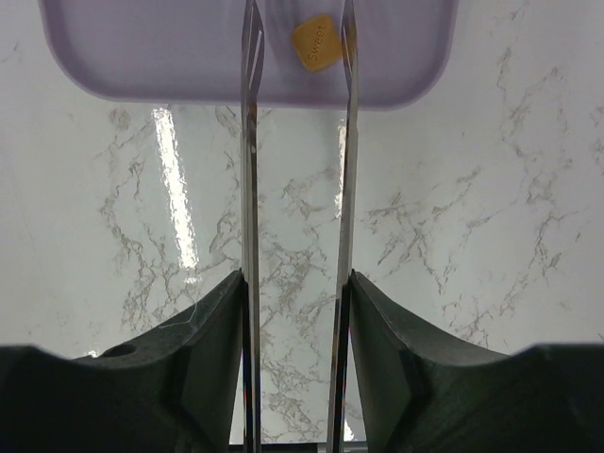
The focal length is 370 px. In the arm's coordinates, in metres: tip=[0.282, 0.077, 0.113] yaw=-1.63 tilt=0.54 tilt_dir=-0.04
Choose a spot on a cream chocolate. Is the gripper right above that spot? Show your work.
Cream chocolate: at (315, 41)
Going straight down, the gripper lands at: (298, 208)
Offset right in the picture ≈ 0.010 m
Offset up in the picture ≈ 0.099 m
Picture right, in the arm's axes = (cos(yaw), sin(yaw)) = (cos(-1.63), sin(-1.63)) = (-0.059, -0.998)
Picture up, in the arm's axes = (-sin(yaw), cos(yaw)) = (0.998, -0.059)
Move = offset right × picture right + offset up × picture up = 0.010 × (-0.059, -0.998) + 0.099 × (0.998, -0.059) = (0.098, -0.016) m
New position = tip + move = (0.282, 0.077) + (0.098, -0.016) = (0.380, 0.061) m
Length of the move = √(0.098² + (-0.016)²) = 0.099 m
Lined up (within 0.02 m)? 0.099 ≥ 0.02, so no
